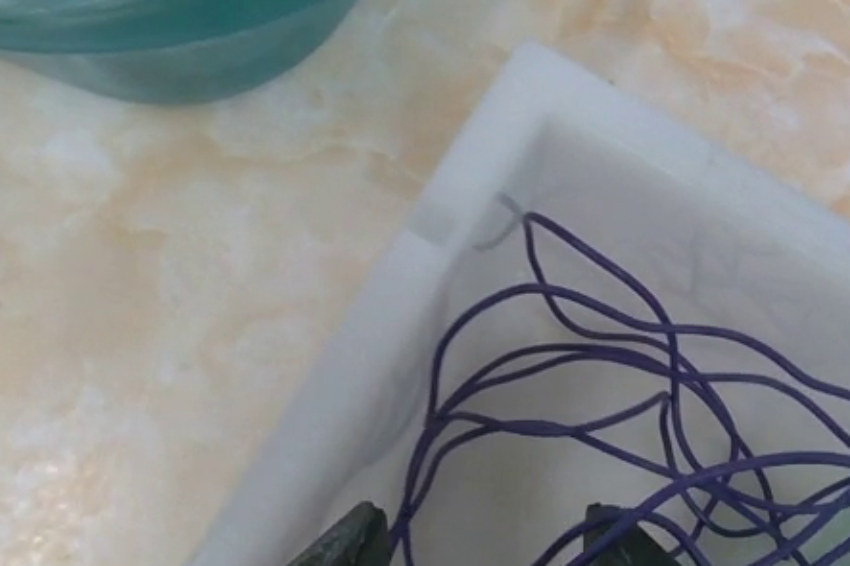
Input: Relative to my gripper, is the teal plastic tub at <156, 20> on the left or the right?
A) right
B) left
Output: B
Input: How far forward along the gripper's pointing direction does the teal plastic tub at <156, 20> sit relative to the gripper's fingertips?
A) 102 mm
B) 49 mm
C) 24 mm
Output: B
